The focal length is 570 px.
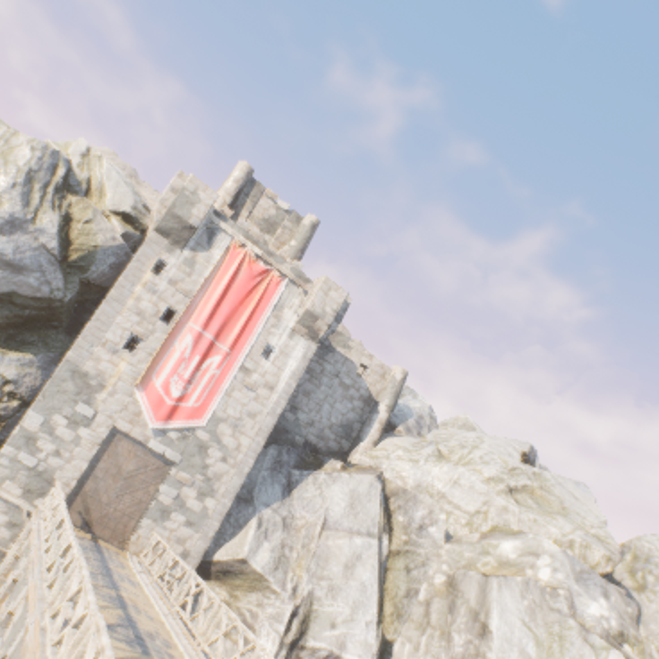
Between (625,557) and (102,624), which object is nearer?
(102,624)

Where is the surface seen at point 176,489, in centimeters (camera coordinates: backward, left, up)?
(-2309, 642, -672)

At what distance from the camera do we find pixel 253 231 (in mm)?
26182

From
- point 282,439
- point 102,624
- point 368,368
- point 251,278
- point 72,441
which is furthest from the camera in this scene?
point 368,368

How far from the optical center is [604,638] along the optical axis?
72.3 feet

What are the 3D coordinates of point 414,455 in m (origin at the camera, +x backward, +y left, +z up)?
(-29.97, -4.33, -6.67)

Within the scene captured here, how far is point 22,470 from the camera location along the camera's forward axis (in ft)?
67.3

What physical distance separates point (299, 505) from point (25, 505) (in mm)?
11935

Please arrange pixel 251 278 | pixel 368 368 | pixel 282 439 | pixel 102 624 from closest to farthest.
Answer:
pixel 102 624, pixel 251 278, pixel 282 439, pixel 368 368

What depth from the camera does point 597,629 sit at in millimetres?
22262

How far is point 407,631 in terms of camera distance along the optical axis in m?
24.0

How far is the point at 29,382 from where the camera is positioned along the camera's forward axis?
22.4 m

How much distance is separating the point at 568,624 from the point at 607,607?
6.71 feet

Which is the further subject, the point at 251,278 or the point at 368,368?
the point at 368,368

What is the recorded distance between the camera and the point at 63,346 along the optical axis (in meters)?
23.6

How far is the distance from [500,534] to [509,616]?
466cm

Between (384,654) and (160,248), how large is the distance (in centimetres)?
1940

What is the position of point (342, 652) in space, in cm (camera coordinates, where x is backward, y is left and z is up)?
(-2258, -48, -1309)

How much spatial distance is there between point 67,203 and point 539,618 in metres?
26.2

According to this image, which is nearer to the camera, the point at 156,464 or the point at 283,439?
the point at 156,464

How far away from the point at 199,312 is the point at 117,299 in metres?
3.42

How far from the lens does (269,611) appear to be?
2313 cm

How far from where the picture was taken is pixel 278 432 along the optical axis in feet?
94.3
